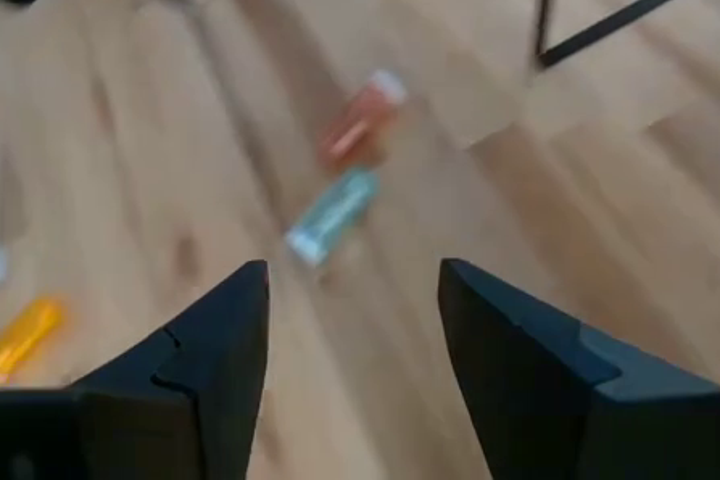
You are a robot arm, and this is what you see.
Estimate the left/right move needed to align the gripper with the orange bottle seen at (372, 107). (Unit: centimeters) right by 3.0 centimeters
If the hand keeps moving straight where it points, how far until the fingertips are level with the orange bottle seen at (372, 107) (centimeters)? 26.3 centimeters
